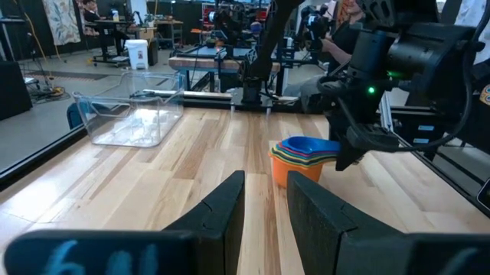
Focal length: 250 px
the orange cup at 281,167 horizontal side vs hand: right
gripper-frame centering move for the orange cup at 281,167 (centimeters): right 4.2 and down 11.4
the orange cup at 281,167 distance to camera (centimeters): 37.7
